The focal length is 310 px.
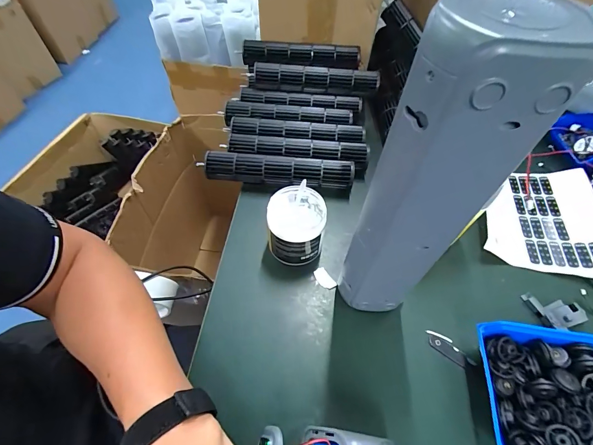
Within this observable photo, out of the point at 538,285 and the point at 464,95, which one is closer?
the point at 464,95

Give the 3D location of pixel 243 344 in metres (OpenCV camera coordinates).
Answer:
(-0.062, 0.143, 0.358)

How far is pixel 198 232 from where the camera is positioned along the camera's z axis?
4.174ft

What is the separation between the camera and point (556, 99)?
0.141 meters

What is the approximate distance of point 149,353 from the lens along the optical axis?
11.36 inches

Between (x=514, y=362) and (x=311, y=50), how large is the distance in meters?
0.593

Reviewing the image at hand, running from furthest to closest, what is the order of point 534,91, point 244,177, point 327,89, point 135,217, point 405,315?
point 135,217 > point 327,89 > point 244,177 > point 405,315 > point 534,91

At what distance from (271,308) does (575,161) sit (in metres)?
0.555

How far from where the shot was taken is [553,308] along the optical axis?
369mm

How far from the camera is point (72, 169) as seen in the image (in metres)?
1.326

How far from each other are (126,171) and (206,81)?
573 mm

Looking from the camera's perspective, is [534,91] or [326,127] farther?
[326,127]

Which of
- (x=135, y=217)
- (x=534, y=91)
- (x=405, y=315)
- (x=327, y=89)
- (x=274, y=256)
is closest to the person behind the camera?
(x=534, y=91)

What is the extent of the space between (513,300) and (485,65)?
373 millimetres

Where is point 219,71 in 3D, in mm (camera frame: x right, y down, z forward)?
(-281, -550, 1109)

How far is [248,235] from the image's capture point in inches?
17.23

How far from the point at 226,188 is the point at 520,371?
1.109 metres

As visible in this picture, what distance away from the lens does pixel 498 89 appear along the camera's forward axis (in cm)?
13.8

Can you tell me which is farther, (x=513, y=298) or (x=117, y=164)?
(x=117, y=164)

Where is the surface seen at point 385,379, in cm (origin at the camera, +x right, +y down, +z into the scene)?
(10.0, 17.7, 34.5)

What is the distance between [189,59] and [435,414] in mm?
1280

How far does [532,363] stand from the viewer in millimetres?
307

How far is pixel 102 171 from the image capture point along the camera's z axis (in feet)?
4.407
